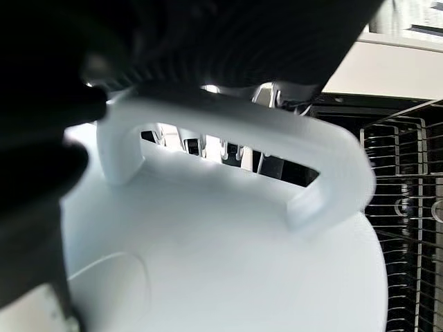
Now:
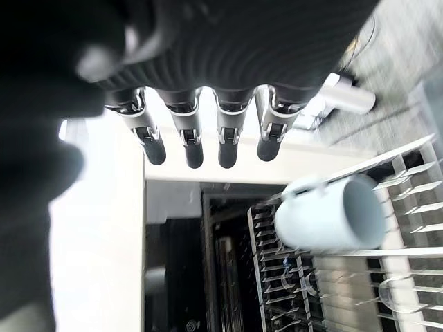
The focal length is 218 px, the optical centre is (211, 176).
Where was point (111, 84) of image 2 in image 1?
on the gripper
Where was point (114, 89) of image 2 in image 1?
on the gripper
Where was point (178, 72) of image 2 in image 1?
on the gripper
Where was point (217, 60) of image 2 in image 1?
on the gripper
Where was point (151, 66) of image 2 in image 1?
on the gripper
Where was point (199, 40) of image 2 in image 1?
on the gripper
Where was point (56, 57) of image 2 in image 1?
on the gripper
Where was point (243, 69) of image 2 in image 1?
on the gripper
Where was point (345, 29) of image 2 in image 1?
on the gripper
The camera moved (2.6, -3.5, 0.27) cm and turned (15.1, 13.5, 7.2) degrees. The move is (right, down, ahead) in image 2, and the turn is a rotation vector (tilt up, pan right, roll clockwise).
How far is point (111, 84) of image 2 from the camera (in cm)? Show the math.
In image 1: it moves with the camera, so can't triangulate
Depth by eye ≈ 6.5 cm
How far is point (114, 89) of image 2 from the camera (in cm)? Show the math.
In image 1: it moves with the camera, so can't triangulate
Depth by eye ≈ 6.9 cm
